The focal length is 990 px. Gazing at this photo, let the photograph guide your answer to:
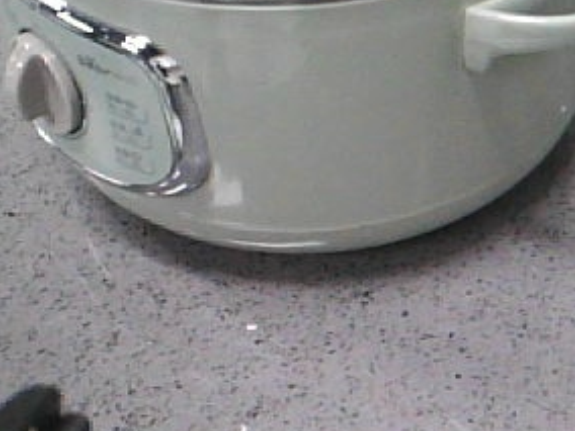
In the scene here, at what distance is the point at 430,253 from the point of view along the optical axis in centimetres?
40.6

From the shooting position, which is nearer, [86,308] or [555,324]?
[555,324]

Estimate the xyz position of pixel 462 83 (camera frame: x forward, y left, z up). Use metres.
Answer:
(0.335, -0.060, 0.045)

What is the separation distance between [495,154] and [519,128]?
13mm

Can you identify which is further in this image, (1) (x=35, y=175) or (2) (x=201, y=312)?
(1) (x=35, y=175)

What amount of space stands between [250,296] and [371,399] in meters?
0.07

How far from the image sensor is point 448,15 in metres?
0.32

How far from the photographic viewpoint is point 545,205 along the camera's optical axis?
41.9cm

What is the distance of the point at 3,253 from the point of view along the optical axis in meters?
0.42

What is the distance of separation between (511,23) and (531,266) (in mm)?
122

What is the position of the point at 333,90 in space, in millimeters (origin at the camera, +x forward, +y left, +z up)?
(325, -15, 41)

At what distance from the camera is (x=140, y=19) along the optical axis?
0.32m

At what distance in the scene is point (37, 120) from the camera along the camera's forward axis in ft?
1.29

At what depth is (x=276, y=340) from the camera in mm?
382

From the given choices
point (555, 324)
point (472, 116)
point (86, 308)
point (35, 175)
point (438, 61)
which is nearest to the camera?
point (438, 61)

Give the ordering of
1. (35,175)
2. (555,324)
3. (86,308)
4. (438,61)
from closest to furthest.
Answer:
1. (438,61)
2. (555,324)
3. (86,308)
4. (35,175)

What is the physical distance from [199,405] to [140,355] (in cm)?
3.4

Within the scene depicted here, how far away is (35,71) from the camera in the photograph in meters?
0.36

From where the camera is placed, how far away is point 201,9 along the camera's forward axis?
12.10 inches

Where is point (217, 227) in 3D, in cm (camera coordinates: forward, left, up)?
(37.5, 2.6, -0.4)

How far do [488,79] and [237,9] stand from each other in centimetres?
9.3

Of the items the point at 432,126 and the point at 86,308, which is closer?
the point at 432,126
